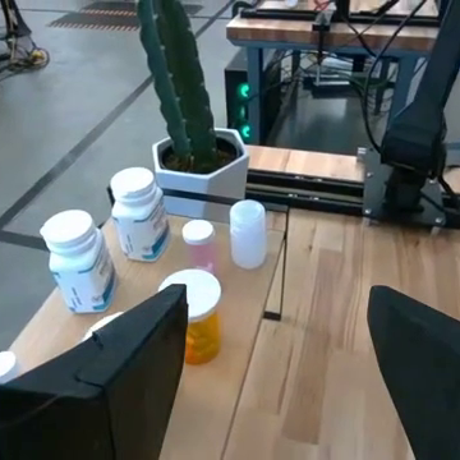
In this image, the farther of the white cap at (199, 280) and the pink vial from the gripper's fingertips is the pink vial.
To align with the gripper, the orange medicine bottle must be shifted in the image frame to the right.
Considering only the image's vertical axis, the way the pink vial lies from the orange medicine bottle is up.
